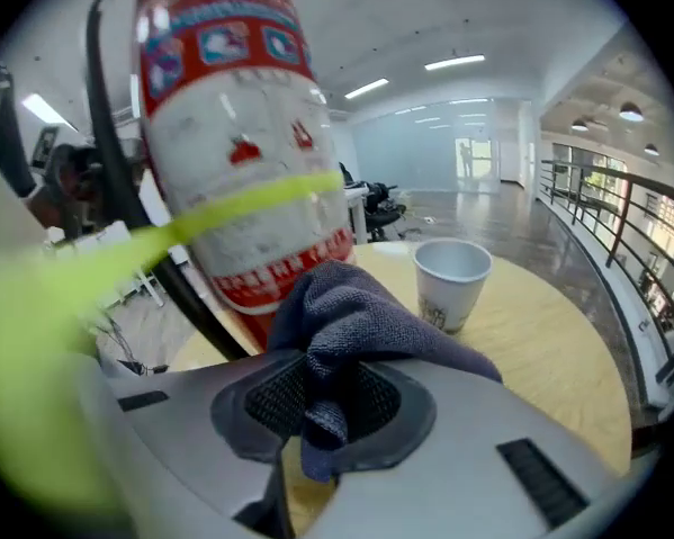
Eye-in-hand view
1. In the actual world, the surface at (x=407, y=187) is how far from the surface at (x=378, y=236)?
1: 7.53 meters
2: 14.33 meters
3: 3.95 meters
4: 27.29 meters
3: 3.95 meters
2. In the actual world, the surface at (x=467, y=138) is how far from the surface at (x=436, y=131)?
1: 0.83 meters
2: 1.22 meters
1: 0.83 meters
3. In the actual world, the surface at (x=405, y=187) is how far from the surface at (x=376, y=109)?
1: 1.41 meters
2: 2.51 meters
2: 2.51 meters
